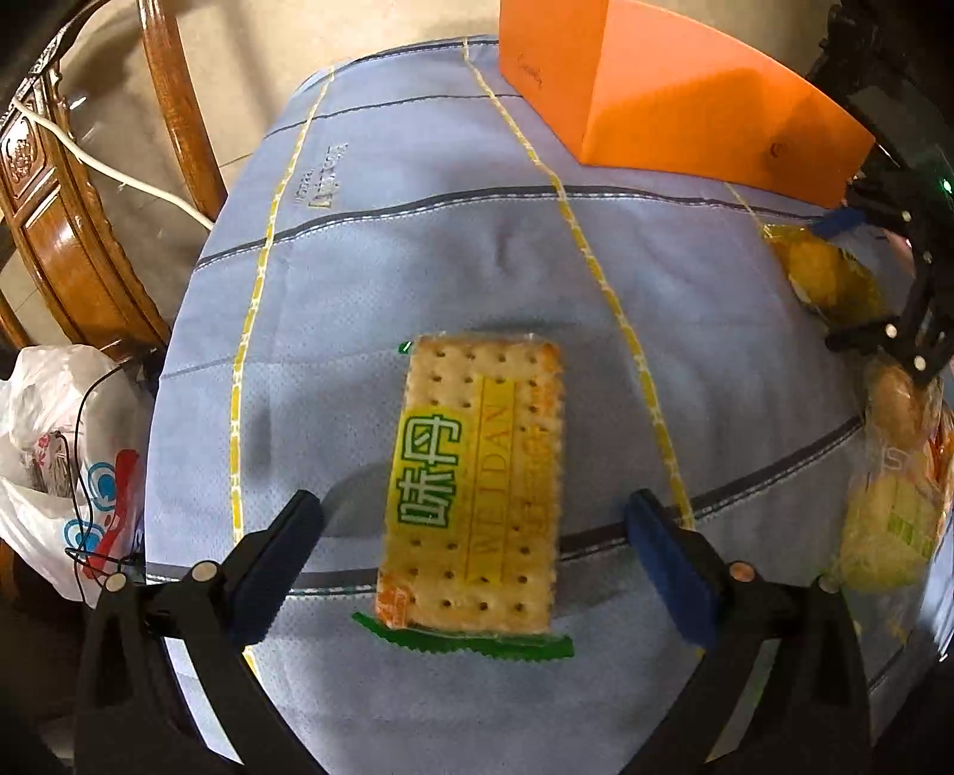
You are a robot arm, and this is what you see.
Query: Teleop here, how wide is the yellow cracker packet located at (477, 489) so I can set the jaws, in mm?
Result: around 53 millimetres
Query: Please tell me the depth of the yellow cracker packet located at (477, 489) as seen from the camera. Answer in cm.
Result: around 10.8 centimetres
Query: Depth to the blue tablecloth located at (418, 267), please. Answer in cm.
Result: around 15.9 centimetres
